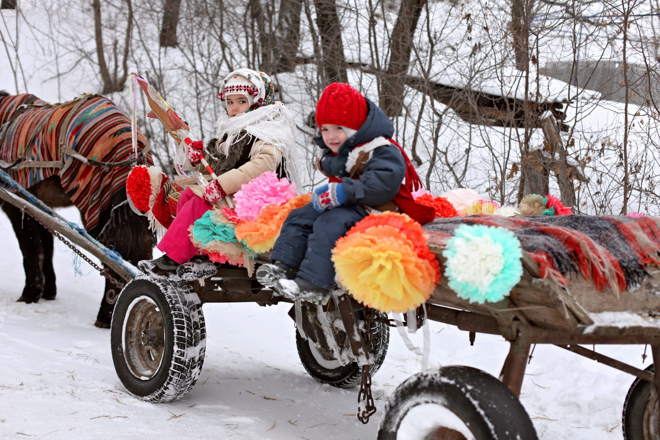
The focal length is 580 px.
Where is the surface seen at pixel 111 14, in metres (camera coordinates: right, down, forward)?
(-5.43, -5.10, 14.37)

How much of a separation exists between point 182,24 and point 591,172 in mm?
7654

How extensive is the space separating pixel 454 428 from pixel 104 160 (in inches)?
159

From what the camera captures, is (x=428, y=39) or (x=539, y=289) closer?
(x=539, y=289)

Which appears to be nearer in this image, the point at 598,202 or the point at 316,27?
the point at 598,202

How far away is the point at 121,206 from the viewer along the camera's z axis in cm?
495

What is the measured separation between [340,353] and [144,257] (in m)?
2.75

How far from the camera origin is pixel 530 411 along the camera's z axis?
140 inches

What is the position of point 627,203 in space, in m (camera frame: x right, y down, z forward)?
(3.04, -0.17, 5.89)

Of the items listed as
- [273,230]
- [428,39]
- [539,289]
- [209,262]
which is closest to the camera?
[539,289]

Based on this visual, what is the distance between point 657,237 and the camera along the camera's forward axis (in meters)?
2.18

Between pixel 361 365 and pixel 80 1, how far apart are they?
16.4 metres

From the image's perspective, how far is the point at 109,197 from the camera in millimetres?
4996

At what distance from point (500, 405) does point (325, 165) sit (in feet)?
4.52

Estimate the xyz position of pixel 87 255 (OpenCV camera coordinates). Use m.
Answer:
(-3.22, 0.47, 7.68)

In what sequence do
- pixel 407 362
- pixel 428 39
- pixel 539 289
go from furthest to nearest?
pixel 428 39, pixel 407 362, pixel 539 289

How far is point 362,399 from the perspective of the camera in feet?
8.71

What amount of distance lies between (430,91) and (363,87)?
1.44 metres

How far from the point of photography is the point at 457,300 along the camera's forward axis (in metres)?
2.14

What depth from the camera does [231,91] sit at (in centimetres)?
344

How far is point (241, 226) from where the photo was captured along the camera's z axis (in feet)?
9.11

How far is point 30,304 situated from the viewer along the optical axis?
5680mm
